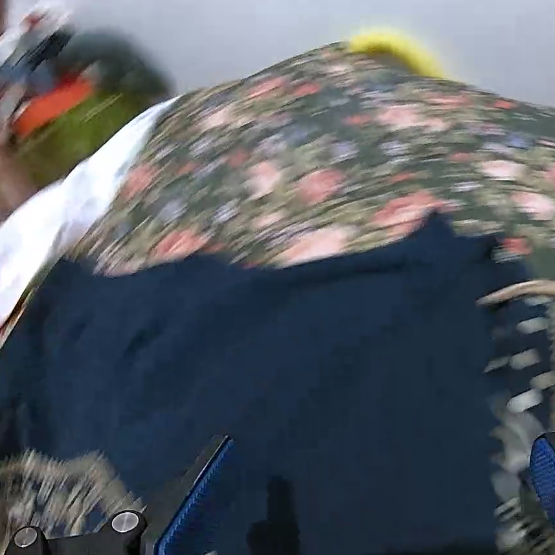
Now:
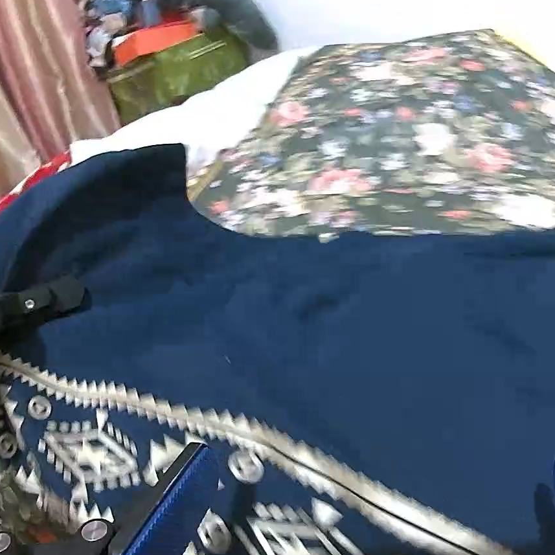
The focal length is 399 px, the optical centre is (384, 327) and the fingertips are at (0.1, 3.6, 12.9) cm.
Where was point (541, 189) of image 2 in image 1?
[344, 215]
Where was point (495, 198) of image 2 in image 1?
[295, 238]
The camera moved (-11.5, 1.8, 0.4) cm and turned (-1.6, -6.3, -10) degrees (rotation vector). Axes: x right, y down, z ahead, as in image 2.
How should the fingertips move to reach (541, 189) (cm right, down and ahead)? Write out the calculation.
In image 1: (344, 215)
Lens distortion: too large to triangulate
Estimated depth ≈ 30.7 cm
Right of the camera ≈ 13.3 cm
Down from the camera ≈ -11.8 cm
Offset = (right, down, depth) − fingertips = (13.3, -11.8, 30.7) − (0.1, 3.6, 12.9) = (13.2, -15.4, 17.8) cm
Between the fingers? no
